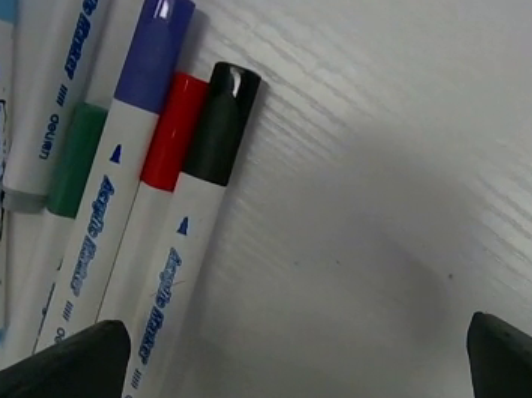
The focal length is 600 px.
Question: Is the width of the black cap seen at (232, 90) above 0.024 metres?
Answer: no

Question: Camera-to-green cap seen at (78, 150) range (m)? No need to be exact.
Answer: 0.15 metres

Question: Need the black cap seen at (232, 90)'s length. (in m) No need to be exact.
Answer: 0.03 metres

